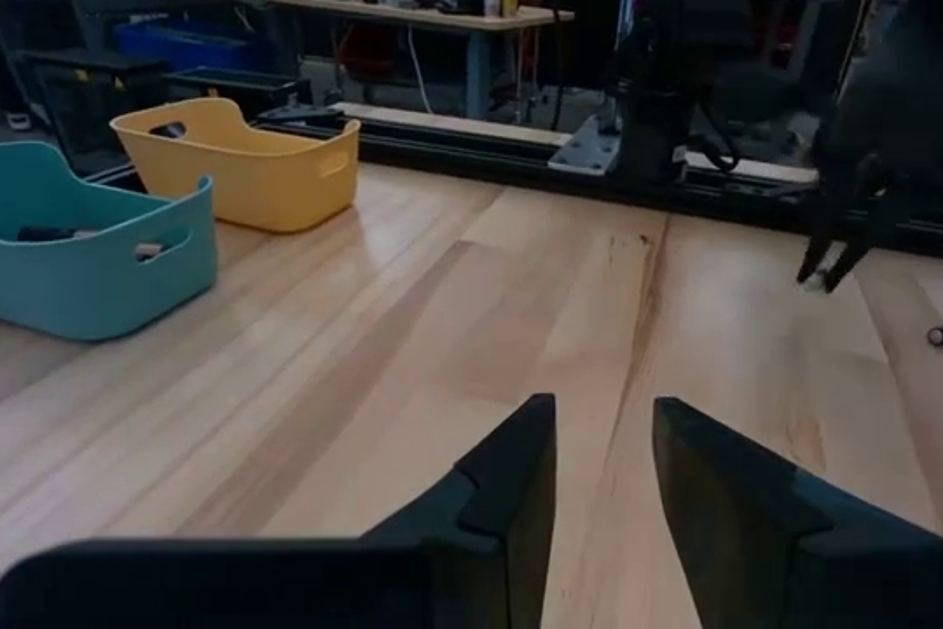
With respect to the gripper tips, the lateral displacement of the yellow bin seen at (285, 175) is 18 cm to the left.
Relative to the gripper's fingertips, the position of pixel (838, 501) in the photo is lower.
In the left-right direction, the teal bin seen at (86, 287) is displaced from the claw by 23 cm to the left.
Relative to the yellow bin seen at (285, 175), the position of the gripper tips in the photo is lower.
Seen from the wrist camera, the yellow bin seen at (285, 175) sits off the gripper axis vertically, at 2 cm up.
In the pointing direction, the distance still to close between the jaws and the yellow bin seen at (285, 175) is 28 cm.
